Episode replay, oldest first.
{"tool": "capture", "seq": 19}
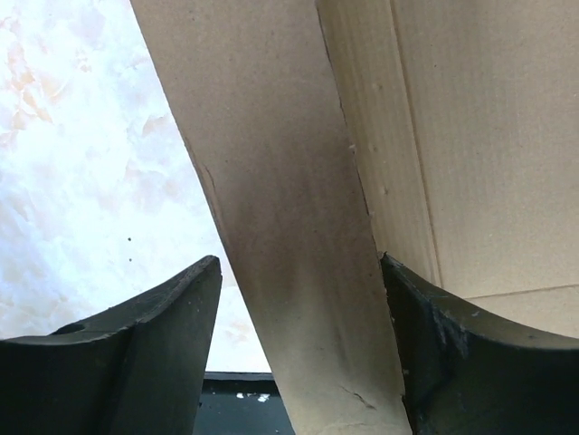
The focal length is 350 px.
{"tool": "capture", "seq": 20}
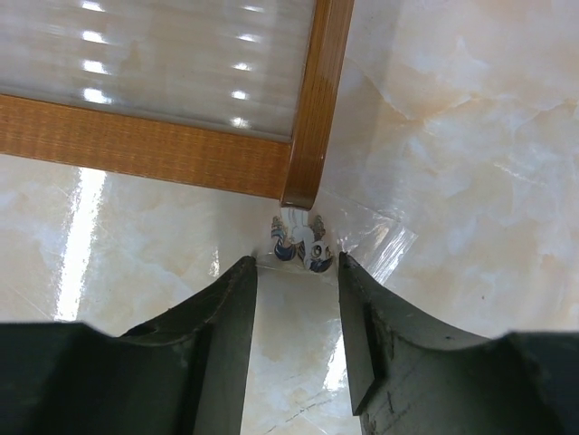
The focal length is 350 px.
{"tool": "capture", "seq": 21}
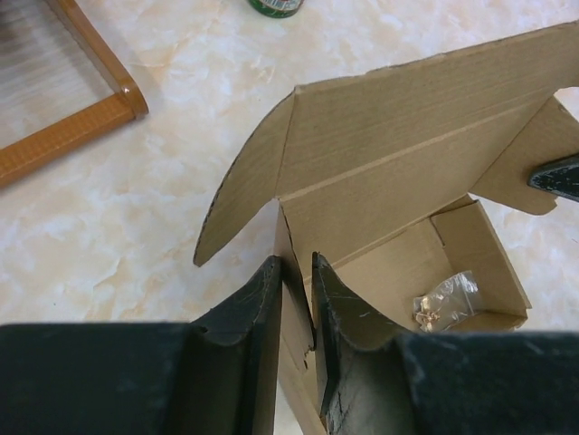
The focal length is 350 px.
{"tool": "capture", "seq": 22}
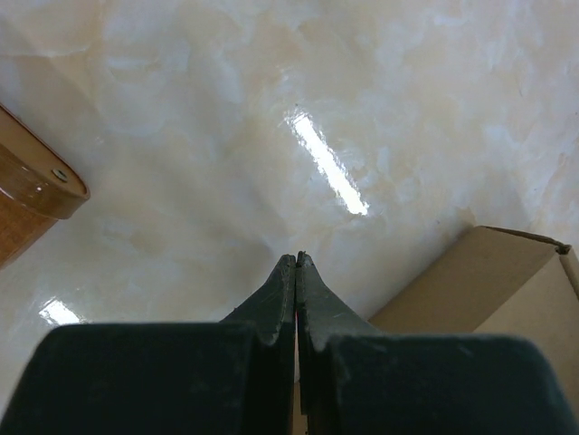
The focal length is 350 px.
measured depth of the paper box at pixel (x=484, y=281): 16.3 cm
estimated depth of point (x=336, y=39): 16.3 cm
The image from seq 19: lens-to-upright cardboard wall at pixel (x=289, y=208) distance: 12.2 cm
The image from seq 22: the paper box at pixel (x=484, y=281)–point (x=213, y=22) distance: 16.6 cm
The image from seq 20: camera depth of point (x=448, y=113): 14.5 cm
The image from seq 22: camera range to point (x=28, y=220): 11.7 cm
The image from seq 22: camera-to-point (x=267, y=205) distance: 16.6 cm
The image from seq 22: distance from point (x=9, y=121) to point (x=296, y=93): 11.1 cm
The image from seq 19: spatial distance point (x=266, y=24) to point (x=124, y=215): 16.5 cm
